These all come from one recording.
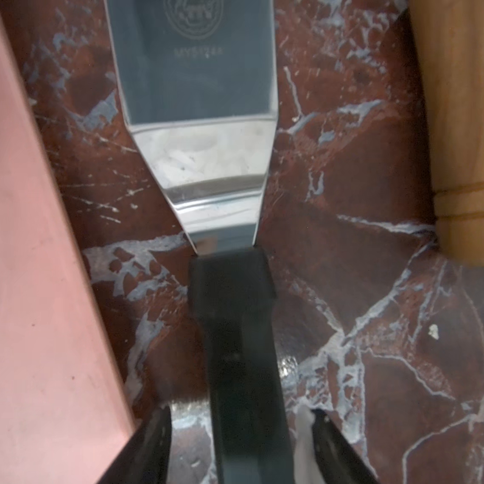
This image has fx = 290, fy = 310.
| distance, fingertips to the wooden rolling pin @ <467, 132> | 13.1 cm |
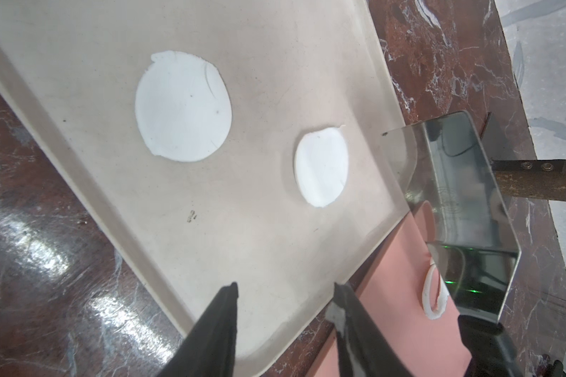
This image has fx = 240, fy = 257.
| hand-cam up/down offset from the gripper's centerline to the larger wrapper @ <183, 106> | 4.7 cm up |
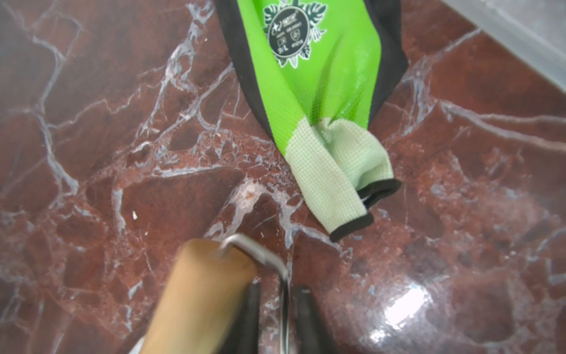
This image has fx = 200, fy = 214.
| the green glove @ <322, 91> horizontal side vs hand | right |
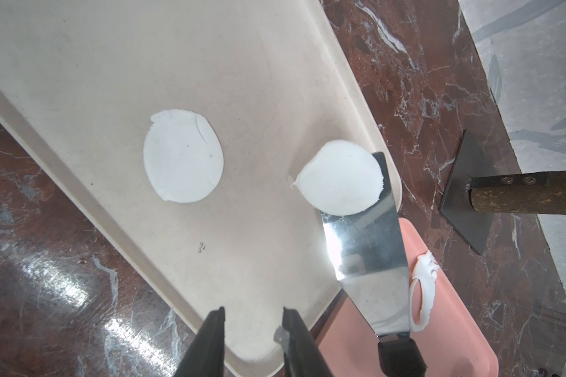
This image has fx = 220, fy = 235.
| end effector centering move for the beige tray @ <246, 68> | 0.5 cm left and 9.4 cm up |
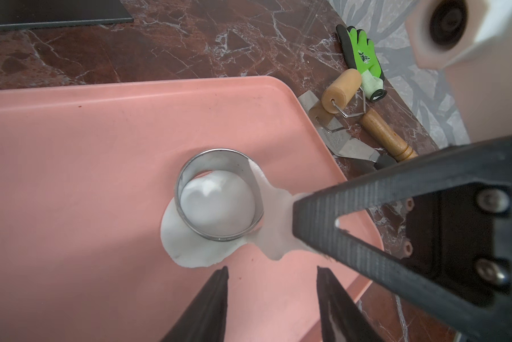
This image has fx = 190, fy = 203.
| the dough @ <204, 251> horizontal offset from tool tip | 5.5 cm left |
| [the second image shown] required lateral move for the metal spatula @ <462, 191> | right |
